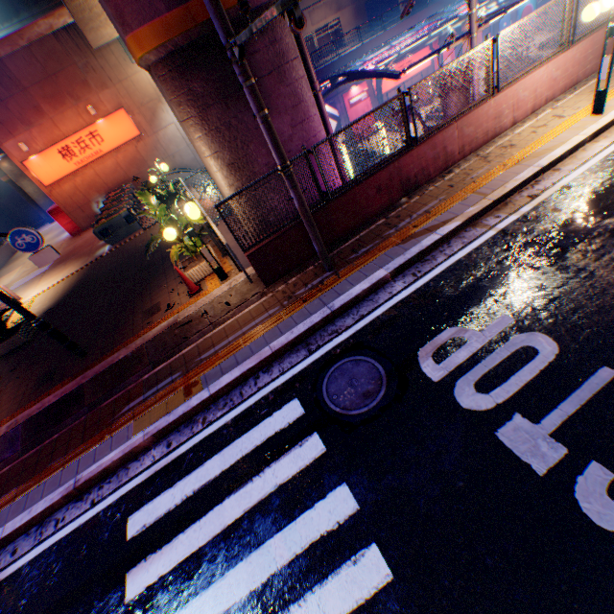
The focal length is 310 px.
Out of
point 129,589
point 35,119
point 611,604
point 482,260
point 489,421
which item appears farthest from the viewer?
point 35,119

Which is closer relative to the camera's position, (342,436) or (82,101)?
(342,436)

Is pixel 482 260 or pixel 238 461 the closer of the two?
pixel 238 461

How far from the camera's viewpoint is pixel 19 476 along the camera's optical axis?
6.13m

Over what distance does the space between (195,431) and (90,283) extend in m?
10.3

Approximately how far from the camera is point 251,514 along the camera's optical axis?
4.09 m

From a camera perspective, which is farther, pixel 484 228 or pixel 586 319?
pixel 484 228

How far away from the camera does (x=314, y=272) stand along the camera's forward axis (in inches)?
281

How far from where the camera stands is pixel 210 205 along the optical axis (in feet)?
51.2

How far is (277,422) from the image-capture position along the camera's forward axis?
4.93 metres

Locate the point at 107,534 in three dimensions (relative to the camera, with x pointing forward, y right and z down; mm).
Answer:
(4707, -3052, 3493)

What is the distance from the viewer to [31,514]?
17.4ft

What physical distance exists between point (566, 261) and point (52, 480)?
32.1 feet

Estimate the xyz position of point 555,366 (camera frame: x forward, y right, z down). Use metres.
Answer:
(3.92, 3.18, 0.75)

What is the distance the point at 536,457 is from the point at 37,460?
28.3 ft

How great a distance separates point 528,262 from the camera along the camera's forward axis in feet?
17.2

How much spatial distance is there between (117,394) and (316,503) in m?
5.20

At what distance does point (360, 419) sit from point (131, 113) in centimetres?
2336

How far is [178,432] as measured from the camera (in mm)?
5582

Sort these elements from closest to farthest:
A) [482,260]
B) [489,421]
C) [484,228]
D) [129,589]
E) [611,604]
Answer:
[611,604] < [489,421] < [129,589] < [482,260] < [484,228]

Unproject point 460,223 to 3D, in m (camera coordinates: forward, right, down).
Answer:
(6.34, 3.18, -1.73)

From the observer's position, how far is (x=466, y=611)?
2775mm

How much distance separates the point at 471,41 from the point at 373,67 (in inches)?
443
